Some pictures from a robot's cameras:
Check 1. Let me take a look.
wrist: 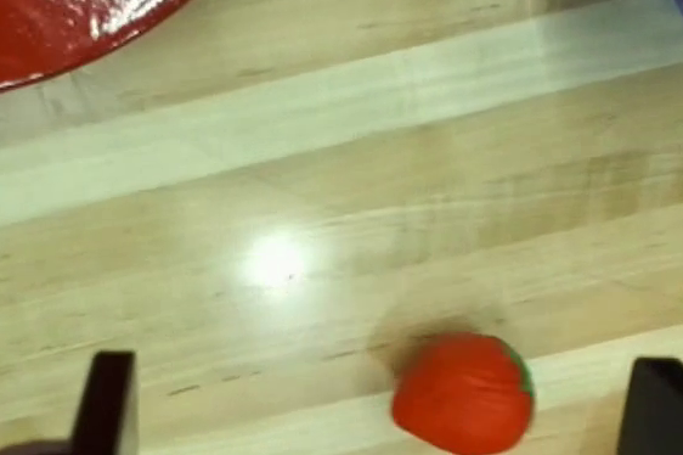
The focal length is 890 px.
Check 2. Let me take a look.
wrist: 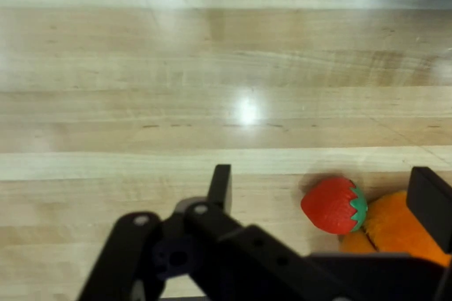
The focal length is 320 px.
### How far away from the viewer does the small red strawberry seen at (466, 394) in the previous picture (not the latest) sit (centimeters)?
30.8 cm

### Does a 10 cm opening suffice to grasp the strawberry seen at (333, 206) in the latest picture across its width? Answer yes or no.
Yes

